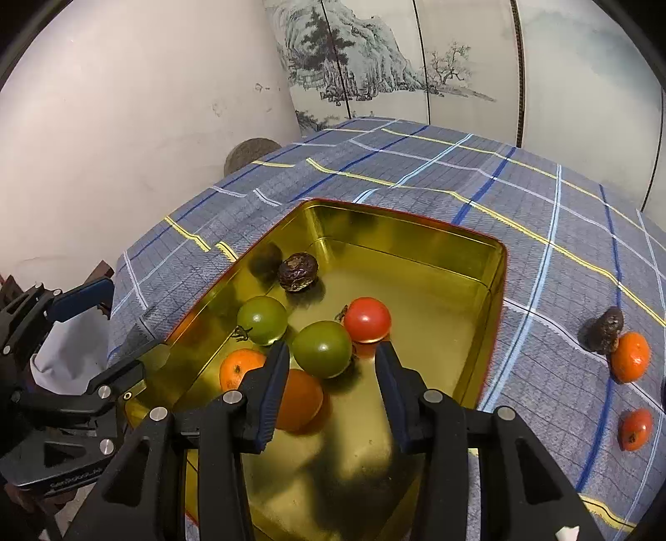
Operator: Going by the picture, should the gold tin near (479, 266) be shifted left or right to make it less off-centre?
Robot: left
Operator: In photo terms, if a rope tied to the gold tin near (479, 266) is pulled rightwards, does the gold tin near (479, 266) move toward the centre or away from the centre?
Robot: away from the centre
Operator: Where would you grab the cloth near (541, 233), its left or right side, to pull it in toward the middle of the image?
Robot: left
